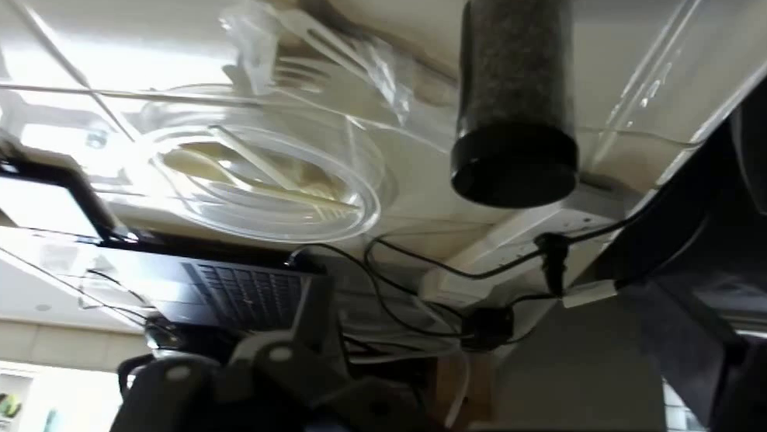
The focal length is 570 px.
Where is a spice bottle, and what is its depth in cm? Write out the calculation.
Position in the image: (518, 69)
Edge pixels: (460, 80), (570, 80)
Size in the image = 570 − 460 = 110 px
True size ≈ 3.8 cm
Distance from the camera = focal length × true size / size in the image = 570 × 3.8 / 110 = 19.7 cm
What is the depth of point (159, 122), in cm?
37.0
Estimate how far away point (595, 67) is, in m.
0.272
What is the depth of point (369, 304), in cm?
68.8
